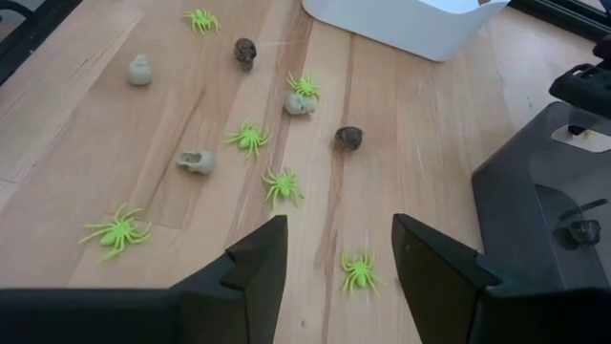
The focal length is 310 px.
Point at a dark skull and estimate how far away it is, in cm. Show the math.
Pixel: (348, 137)
Edge pixels: (335, 138), (362, 138)
Size in the image = 362 - 335 = 27 px
Physical size ≈ 2.1 cm
Depth = focal length × physical size / size in the image = 310 × 2.1 / 27 = 24.1 cm
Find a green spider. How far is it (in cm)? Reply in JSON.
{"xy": [360, 272], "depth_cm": 20.3}
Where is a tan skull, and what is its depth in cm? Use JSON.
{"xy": [196, 160], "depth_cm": 20.0}
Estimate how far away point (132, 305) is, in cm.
3.6
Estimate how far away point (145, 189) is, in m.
0.19
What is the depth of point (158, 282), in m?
0.17
